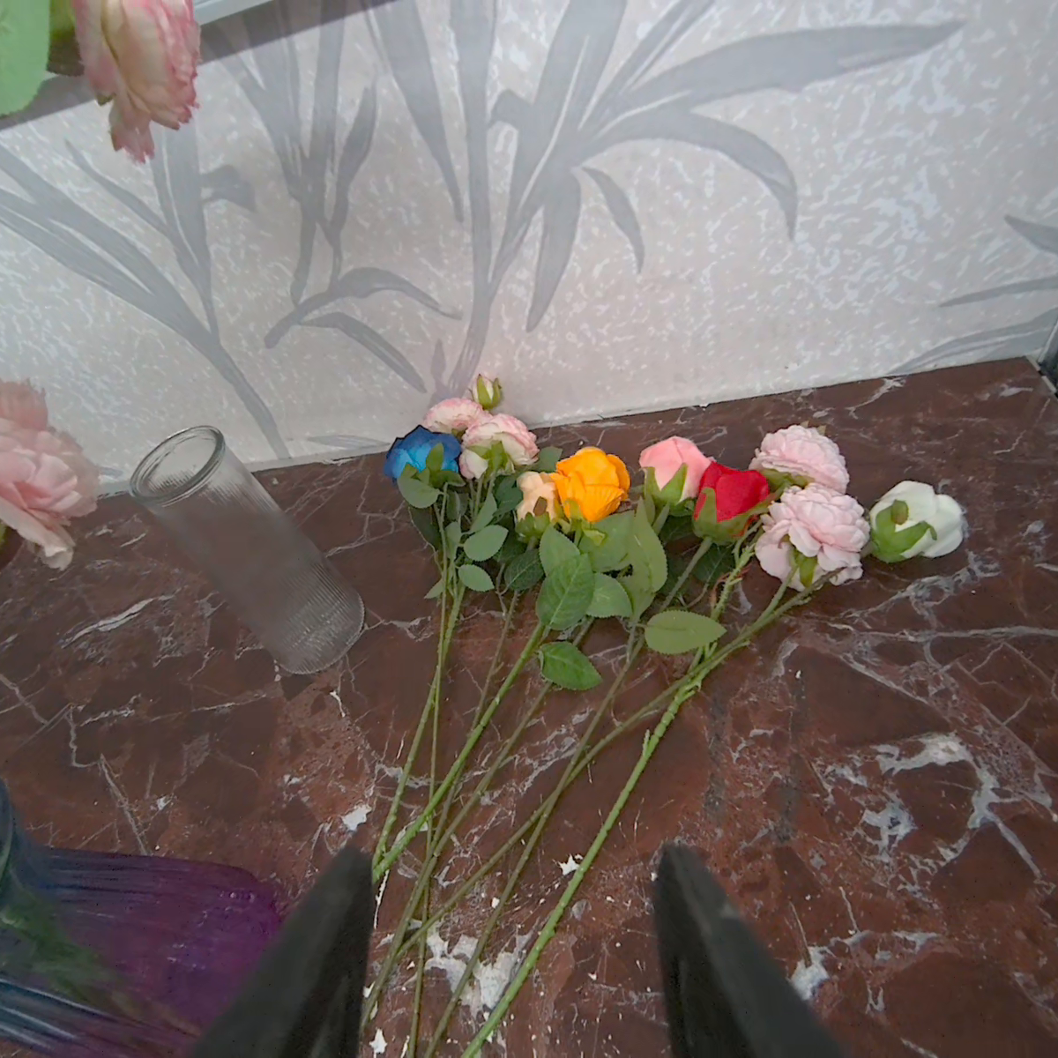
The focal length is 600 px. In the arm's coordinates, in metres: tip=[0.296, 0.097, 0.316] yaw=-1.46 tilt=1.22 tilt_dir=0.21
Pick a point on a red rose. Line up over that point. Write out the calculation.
Red rose: at (742, 490)
Spot straight below the gripper: (657, 1037)
Offset right in the picture ≈ 0.124 m
Offset up in the picture ≈ 0.303 m
Picture right, in the arm's axes = (cos(yaw), sin(yaw)) = (cos(-1.46), sin(-1.46)) = (0.111, -0.994)
Picture up, in the arm's axes = (-sin(yaw), cos(yaw)) = (0.994, 0.111)
Move = offset right · picture right + offset up · picture up = 0.124 · (0.111, -0.994) + 0.303 · (0.994, 0.111) = (0.315, -0.090) m
New position = tip + move = (0.296, 0.097) + (0.315, -0.090) = (0.611, 0.007) m
Length of the move = √(0.315² + (-0.090)²) = 0.328 m
Lined up before moving (within 0.02 m)? 0.328 ≥ 0.02, so no
